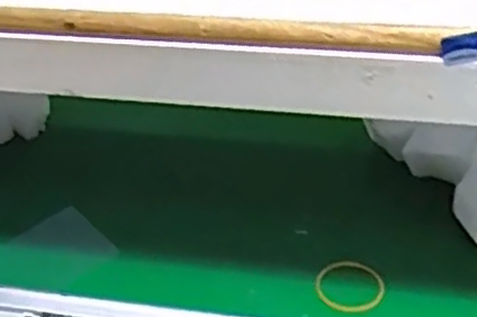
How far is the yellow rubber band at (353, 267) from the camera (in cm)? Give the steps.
Endpoints: (314, 287), (385, 287)
Real size ≈ 5.0 cm
Apparent size = 385 - 314 = 71 px
Focal length ≈ 770 px
Distance from the camera = focal length · real size / apparent size = 770 · 5.0 / 71 = 54.2 cm
